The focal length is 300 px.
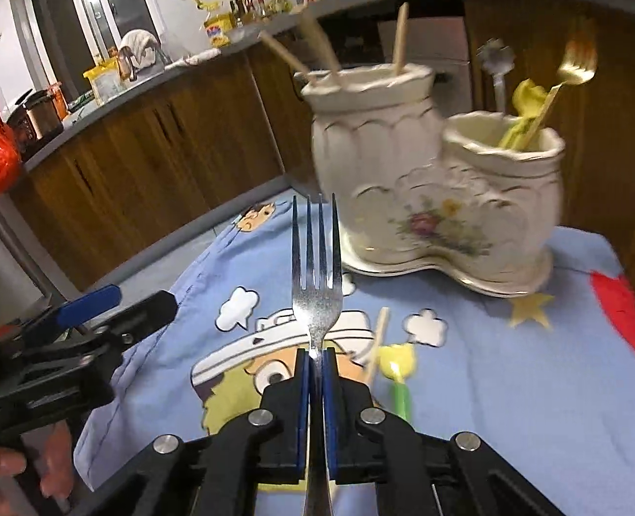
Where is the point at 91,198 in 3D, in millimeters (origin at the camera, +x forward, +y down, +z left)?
(1031, -284, 974)

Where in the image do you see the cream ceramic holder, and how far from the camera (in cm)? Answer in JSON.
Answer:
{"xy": [434, 179], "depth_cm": 16.5}

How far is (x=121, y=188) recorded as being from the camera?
1.090 meters

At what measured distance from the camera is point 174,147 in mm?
1129

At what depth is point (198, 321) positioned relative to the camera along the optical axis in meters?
0.251

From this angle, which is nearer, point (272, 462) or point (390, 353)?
point (272, 462)

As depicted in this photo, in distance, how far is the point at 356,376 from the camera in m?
0.185

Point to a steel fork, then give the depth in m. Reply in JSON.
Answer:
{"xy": [317, 297], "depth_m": 0.151}

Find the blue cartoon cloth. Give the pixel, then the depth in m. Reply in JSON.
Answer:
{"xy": [537, 381], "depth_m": 0.143}

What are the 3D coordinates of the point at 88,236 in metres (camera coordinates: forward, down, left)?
(1.098, -0.123, 1.044)

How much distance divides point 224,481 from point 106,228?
1443 millimetres

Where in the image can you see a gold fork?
(574, 66)

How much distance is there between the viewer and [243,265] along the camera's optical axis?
0.291m

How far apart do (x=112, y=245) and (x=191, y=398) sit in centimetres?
132.4

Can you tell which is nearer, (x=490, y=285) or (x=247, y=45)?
(x=490, y=285)

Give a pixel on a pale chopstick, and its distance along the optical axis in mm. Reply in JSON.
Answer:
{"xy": [377, 344], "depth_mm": 199}

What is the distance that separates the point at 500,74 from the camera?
164mm

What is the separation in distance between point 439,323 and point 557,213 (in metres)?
0.114

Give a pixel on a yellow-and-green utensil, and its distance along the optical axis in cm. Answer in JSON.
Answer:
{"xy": [399, 371], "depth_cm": 17.9}

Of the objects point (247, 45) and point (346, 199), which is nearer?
point (346, 199)

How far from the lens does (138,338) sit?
12.7 centimetres

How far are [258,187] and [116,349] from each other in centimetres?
138.9

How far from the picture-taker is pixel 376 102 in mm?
147
